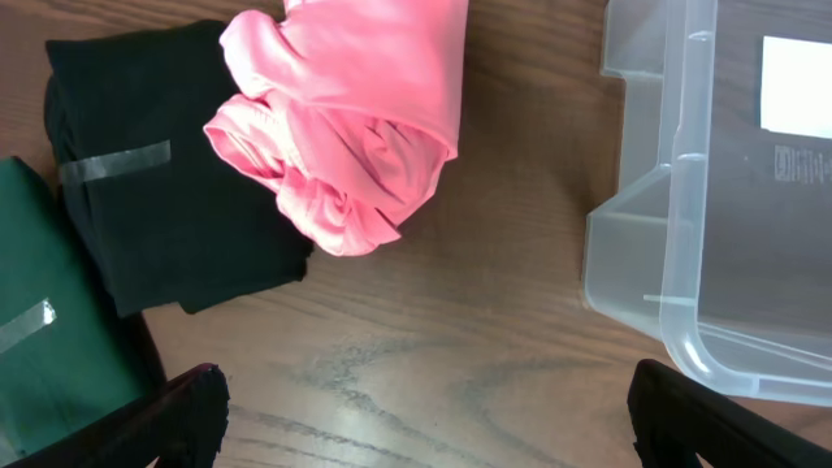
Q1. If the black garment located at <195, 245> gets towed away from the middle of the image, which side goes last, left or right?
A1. right

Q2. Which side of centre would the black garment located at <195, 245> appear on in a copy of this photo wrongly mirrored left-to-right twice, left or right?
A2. left

